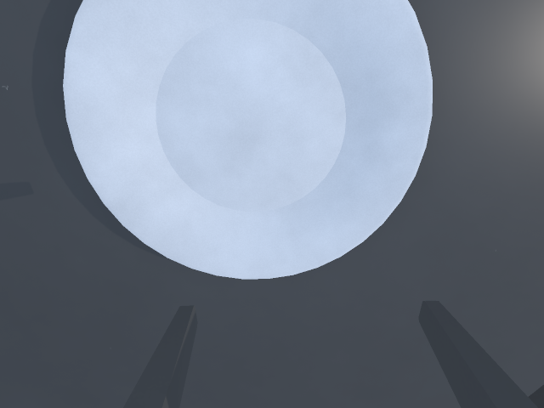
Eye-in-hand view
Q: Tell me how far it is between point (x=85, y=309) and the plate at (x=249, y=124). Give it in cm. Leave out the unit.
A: 21.2
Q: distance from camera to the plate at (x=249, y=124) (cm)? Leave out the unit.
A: 20.7
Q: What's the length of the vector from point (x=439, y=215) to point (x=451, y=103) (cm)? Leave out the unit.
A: 8.0
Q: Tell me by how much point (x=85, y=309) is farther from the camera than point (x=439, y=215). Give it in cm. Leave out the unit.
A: 3.8
